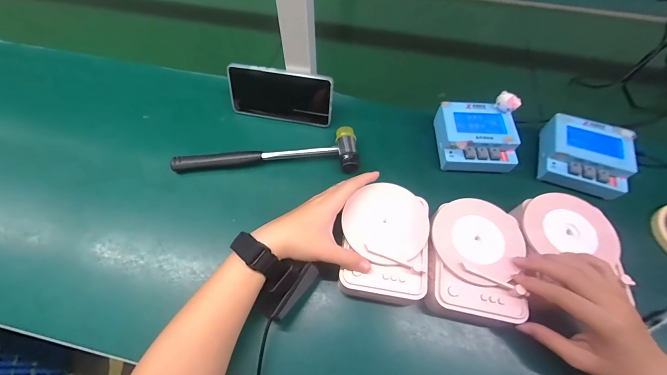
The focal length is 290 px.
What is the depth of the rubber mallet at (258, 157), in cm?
44.6
